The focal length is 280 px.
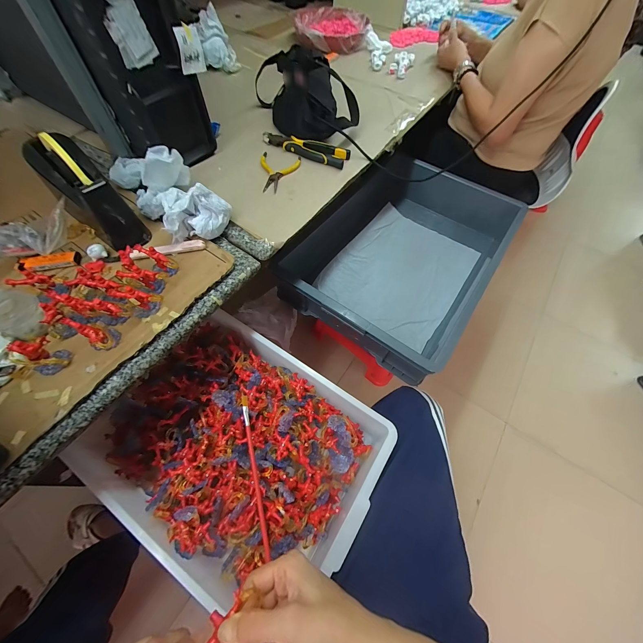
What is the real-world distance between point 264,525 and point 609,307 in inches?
73.91

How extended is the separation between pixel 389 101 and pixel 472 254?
0.49 metres

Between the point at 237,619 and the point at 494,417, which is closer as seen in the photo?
the point at 237,619

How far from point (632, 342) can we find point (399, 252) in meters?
1.33

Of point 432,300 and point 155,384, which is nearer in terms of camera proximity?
point 155,384

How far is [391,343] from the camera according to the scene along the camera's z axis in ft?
1.84

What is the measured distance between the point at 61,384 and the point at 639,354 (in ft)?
6.58

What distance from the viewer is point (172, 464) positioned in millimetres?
499

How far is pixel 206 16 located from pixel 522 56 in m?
0.83

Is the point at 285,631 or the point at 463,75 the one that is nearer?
the point at 285,631

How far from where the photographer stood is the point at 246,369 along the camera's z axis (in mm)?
548

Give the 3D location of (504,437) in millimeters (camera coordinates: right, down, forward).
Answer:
(690, 436, 1061)

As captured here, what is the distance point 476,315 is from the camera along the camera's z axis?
138.3 centimetres

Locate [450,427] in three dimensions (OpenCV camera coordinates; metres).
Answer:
(0.475, 0.391, 1.034)

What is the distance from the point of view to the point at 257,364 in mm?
578

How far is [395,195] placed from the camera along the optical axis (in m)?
0.92

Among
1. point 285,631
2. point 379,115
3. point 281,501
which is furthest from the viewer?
point 379,115

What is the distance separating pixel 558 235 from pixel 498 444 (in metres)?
1.46

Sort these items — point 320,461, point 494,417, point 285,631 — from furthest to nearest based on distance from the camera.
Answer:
point 494,417 > point 320,461 > point 285,631

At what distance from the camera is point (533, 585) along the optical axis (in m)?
0.86

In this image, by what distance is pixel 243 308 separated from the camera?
1.34 meters

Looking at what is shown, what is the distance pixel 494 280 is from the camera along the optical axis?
151.9 centimetres

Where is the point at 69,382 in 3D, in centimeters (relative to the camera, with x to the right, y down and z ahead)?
(-32.3, 7.8, 36.1)
